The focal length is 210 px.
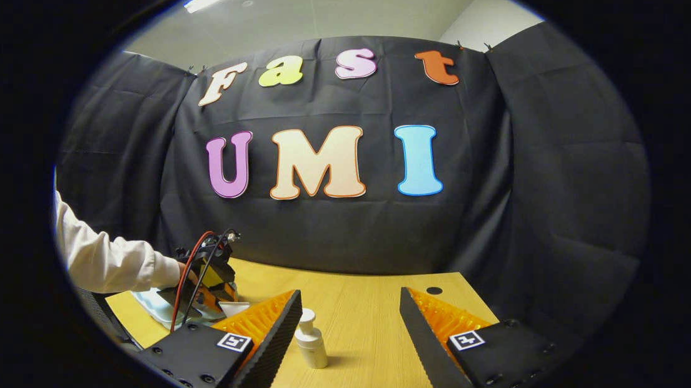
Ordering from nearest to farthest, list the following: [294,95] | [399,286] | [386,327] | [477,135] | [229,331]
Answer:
[229,331], [386,327], [399,286], [477,135], [294,95]

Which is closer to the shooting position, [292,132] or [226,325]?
[226,325]

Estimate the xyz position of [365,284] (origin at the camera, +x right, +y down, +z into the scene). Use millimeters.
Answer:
(72, 378, 669)

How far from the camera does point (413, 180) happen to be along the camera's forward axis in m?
0.715

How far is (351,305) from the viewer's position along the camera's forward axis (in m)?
0.530

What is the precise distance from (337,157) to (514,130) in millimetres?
880

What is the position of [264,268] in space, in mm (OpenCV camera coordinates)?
(-364, 370, 787)

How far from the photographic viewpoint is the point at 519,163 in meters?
0.659

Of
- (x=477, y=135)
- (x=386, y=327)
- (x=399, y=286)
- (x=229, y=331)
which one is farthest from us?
(x=477, y=135)

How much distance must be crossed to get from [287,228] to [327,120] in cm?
52.7

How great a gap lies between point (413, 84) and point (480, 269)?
3.371 feet

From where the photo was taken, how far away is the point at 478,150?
704 mm

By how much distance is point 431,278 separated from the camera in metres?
0.668

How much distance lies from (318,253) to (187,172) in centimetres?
85.4

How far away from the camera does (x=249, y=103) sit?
0.825m

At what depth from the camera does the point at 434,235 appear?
27.90 inches

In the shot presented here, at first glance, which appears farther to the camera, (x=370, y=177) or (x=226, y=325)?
(x=370, y=177)

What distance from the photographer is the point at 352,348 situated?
1.088 ft

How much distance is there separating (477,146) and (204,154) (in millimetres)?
1287

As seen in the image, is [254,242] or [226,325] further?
[254,242]

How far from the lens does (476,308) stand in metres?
0.413

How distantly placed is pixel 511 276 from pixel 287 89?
4.870 ft

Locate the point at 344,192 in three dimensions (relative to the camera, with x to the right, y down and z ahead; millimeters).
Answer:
(-2, -8, 740)
